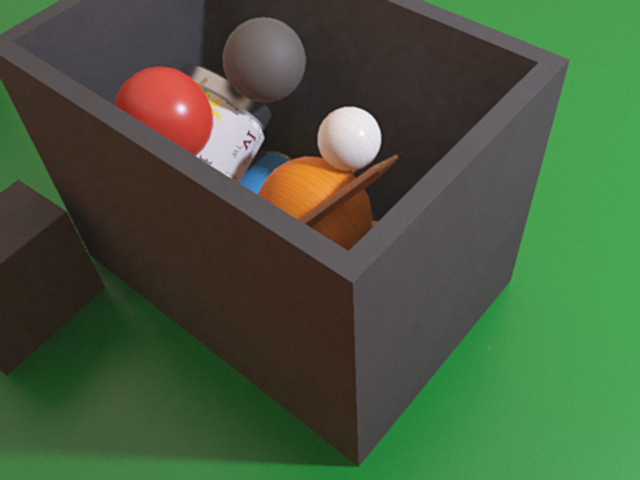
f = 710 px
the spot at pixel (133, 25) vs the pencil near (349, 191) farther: The spot at pixel (133, 25)
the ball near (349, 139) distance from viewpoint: 444 mm
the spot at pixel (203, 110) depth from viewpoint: 449 mm
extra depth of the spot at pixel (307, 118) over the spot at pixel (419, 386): 90 mm
